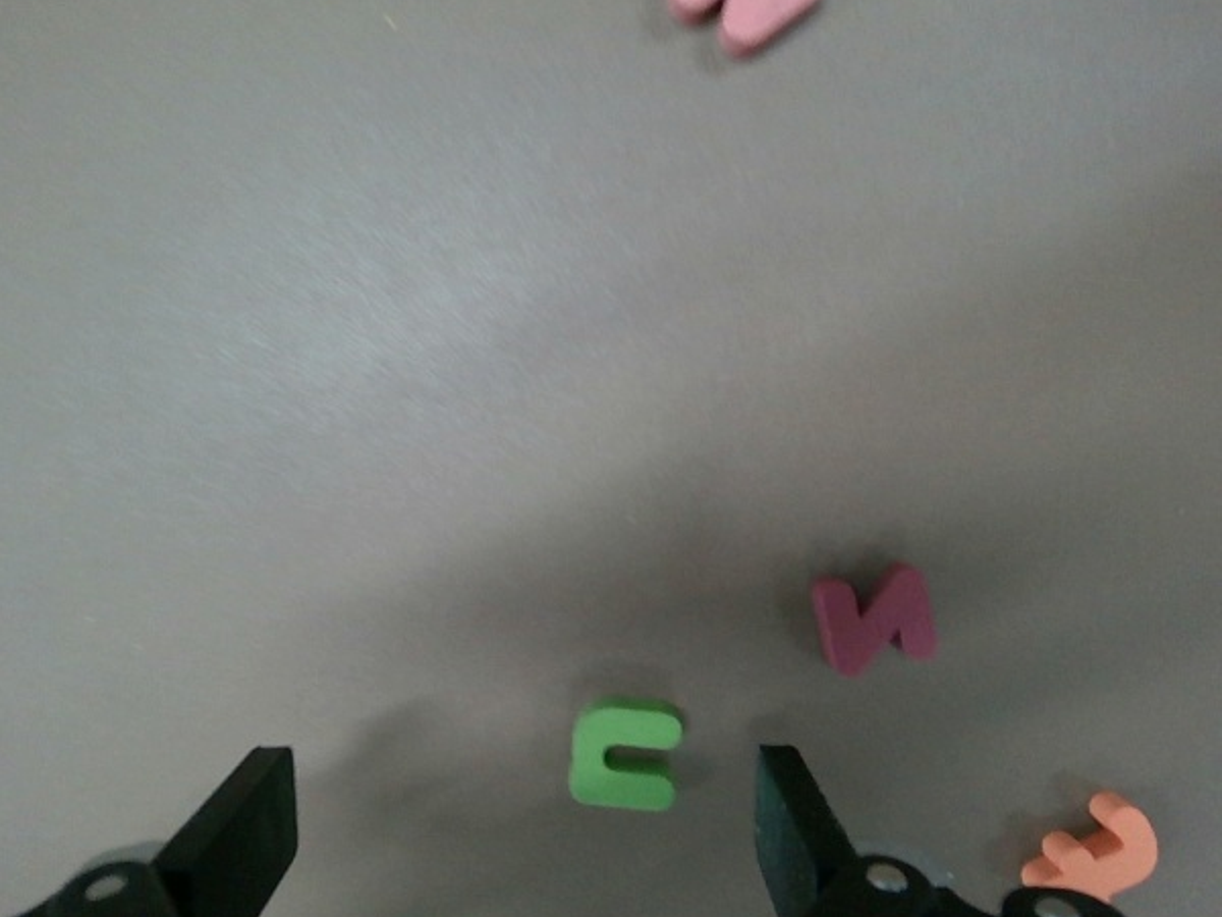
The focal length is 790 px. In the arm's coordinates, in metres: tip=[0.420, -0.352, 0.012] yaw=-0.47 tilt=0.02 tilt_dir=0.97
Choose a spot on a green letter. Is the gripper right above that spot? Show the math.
Green letter: pixel (593, 759)
Where the gripper would land: (532, 723)
Offset right in the picture ≈ 0.014 m
Offset up in the picture ≈ -0.006 m
Picture right, in the arm's axes = (cos(yaw), sin(yaw)) = (cos(-0.47), sin(-0.47)) = (0.892, -0.453)
Picture up, in the arm's axes = (-sin(yaw), cos(yaw)) = (0.453, 0.892)
Move = offset right × picture right + offset up × picture up = 0.014 × (0.892, -0.453) + (-0.006) × (0.453, 0.892) = (0.010, -0.012) m
New position = tip + move = (0.420, -0.352) + (0.010, -0.012) = (0.430, -0.364) m
Distance to move = √(0.010² + (-0.012)²) = 0.016 m
Lined up (within 0.02 m)? 0.016 < 0.02, so yes
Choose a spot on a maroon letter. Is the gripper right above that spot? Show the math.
Maroon letter: pixel (874, 620)
Where the gripper would land: (532, 723)
Offset right in the picture ≈ 0.079 m
Offset up in the picture ≈ 0.024 m
Picture right, in the arm's axes = (cos(yaw), sin(yaw)) = (cos(-0.47), sin(-0.47)) = (0.892, -0.453)
Picture up, in the arm's axes = (-sin(yaw), cos(yaw)) = (0.453, 0.892)
Move = offset right × picture right + offset up × picture up = 0.079 × (0.892, -0.453) + 0.024 × (0.453, 0.892) = (0.081, -0.014) m
New position = tip + move = (0.420, -0.352) + (0.081, -0.014) = (0.501, -0.366) m
Distance to move = √(0.081² + (-0.014)²) = 0.082 m
Lined up (within 0.02 m)? 0.082 ≥ 0.02, so no
